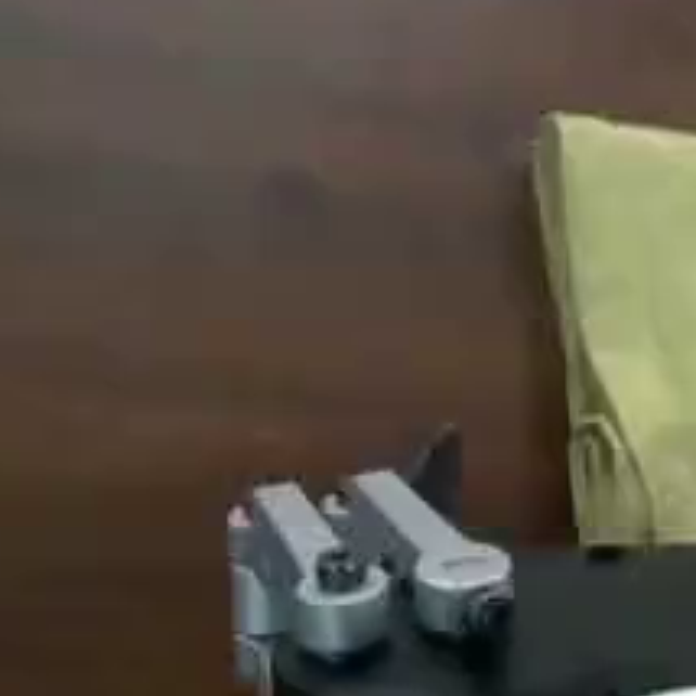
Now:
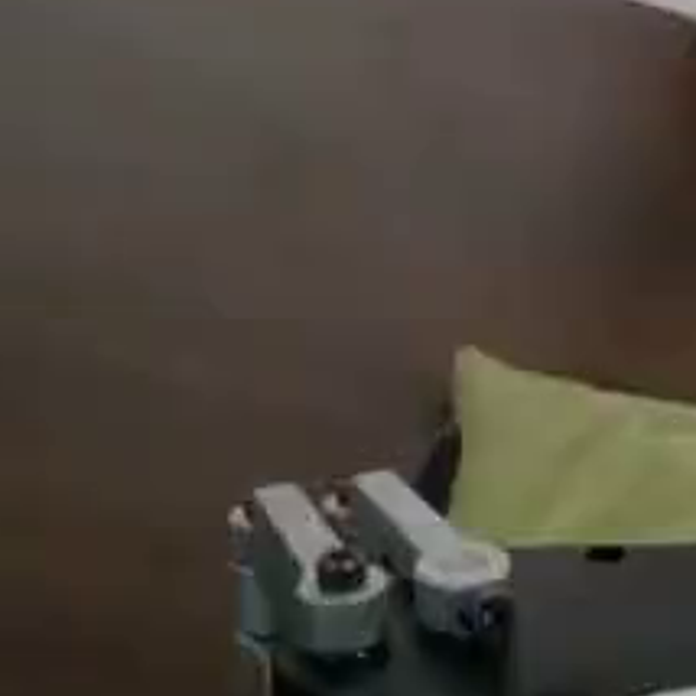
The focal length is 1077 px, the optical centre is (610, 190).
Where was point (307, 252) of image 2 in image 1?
[684, 50]
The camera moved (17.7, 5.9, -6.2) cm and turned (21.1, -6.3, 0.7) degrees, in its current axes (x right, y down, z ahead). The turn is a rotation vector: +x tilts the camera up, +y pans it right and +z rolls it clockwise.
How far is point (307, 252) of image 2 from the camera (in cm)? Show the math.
Match in image 1: (684, 50)
Lens distortion: small
With the camera's turn undone = (684, 50) rotated by (-21.1, 6.3, -0.7) degrees = (809, 452)
Disparity in x = 809 - 307 = 502 px
Pixels from centre = 809 - 610 = 199 px
Depth = (focal length * move right - pixels from centre * move ahead) / disparity = (1077 * 17.7 - 199 * (-6.2)) / 502 = (19062.9 - (-1233.8)) / 502 = 20296.7 / 502 = 40.4 cm
